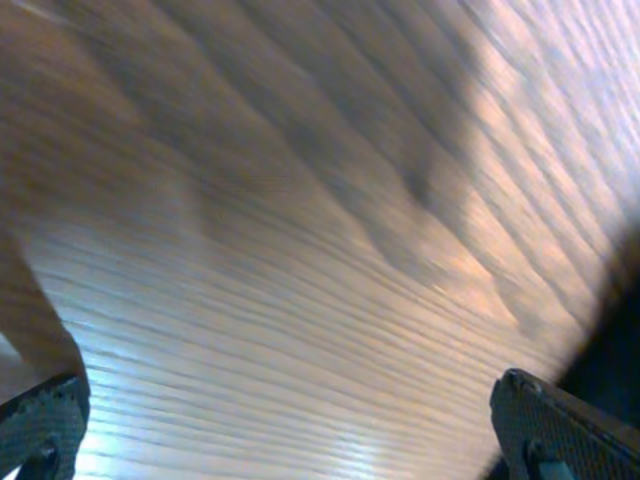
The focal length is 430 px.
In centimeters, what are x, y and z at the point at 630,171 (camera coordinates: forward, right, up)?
(19.2, 13.1, 2.9)

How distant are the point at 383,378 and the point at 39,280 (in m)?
0.11

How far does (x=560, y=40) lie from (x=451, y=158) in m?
0.06

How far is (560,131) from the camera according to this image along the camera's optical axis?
15.8 centimetres

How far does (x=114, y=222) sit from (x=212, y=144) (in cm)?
2.7

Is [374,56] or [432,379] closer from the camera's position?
[374,56]

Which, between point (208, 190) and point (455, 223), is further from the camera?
point (455, 223)

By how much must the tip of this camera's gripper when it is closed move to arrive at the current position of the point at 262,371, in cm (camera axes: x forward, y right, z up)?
(2.6, -0.9, -0.3)

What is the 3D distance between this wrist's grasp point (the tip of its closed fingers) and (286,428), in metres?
0.04

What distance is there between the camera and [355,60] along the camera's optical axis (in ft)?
0.35

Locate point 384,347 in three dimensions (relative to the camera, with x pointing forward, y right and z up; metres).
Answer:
(0.145, 0.021, -0.035)

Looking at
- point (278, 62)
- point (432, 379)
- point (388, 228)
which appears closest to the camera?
point (278, 62)

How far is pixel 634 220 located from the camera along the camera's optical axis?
20.8 cm

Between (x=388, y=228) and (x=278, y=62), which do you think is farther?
(x=388, y=228)

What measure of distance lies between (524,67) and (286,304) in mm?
104

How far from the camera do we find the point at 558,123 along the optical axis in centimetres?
15.6

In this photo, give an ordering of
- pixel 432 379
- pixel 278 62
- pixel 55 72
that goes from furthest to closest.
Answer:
1. pixel 432 379
2. pixel 278 62
3. pixel 55 72

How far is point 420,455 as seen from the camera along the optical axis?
6.91 inches

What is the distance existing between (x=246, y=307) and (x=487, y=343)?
10.9cm

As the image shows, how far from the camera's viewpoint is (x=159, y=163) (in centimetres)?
8.9

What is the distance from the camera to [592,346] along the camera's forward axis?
0.22 m

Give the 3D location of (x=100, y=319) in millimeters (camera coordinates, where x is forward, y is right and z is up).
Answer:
(92, -49, -18)

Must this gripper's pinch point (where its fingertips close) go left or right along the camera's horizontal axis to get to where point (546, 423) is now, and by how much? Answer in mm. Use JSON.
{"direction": "right", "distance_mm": 48}

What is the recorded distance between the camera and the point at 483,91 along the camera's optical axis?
0.13 meters

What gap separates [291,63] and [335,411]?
10.6cm

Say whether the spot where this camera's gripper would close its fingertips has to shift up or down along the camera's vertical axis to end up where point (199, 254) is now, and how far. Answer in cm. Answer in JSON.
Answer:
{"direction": "up", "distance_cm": 3.1}

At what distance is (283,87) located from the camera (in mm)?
99
